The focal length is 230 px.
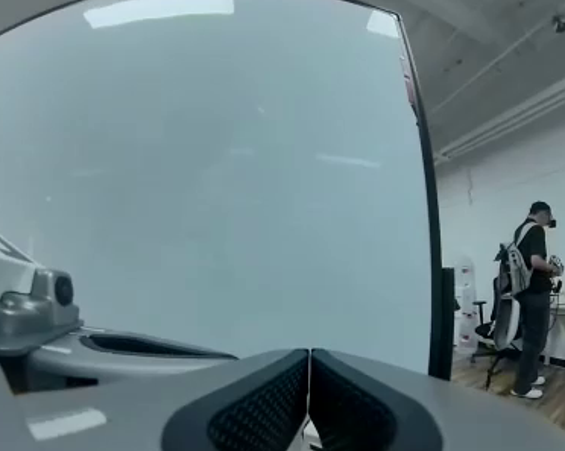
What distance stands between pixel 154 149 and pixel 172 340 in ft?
0.78

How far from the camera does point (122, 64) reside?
0.972 feet

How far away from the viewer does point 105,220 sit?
259mm

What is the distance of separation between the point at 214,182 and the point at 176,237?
80mm

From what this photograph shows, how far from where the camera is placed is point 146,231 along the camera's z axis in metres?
0.26

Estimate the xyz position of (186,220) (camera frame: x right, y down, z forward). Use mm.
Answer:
(-115, -6, 268)

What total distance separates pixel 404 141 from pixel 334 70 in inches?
6.17

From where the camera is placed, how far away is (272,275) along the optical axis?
0.866ft

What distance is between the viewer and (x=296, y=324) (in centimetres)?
25.5

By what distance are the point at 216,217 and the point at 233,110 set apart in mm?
148

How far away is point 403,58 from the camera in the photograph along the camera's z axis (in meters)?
0.34

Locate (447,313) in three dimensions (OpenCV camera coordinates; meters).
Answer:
(0.222, 0.119, 0.251)

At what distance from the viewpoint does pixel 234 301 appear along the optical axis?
0.26 m

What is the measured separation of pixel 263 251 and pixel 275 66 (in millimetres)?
275

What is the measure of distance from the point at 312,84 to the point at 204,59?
168mm

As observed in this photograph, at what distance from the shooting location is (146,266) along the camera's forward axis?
10.06 inches

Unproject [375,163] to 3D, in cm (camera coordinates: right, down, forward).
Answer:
(12.7, -8.7, 29.5)

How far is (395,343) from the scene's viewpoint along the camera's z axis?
252mm
